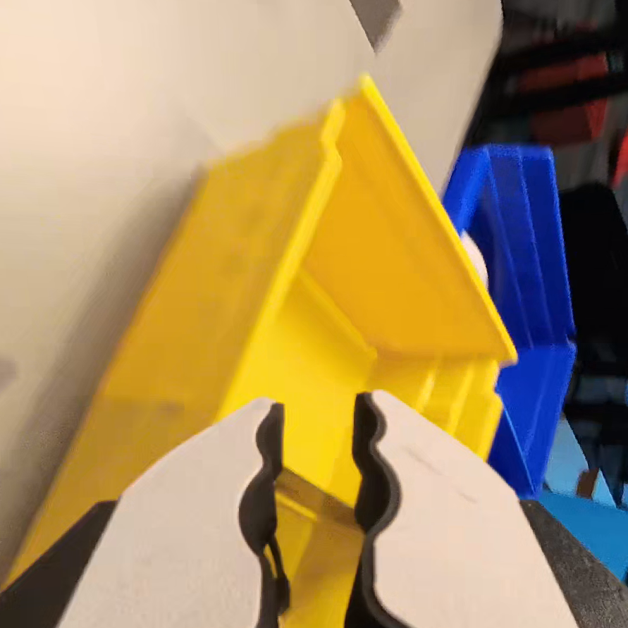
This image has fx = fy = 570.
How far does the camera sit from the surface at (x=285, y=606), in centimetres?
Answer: Somewhere near 32.8 centimetres.
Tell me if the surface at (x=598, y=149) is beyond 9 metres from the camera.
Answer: Nope
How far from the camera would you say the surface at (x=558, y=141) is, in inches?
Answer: Maybe 114.2 inches.
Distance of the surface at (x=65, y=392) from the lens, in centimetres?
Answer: About 25.0 centimetres.
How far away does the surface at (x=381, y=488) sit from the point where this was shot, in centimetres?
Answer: That's 9.5 centimetres.
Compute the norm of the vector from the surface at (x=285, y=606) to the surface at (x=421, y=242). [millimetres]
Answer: Around 232 millimetres, point to point.
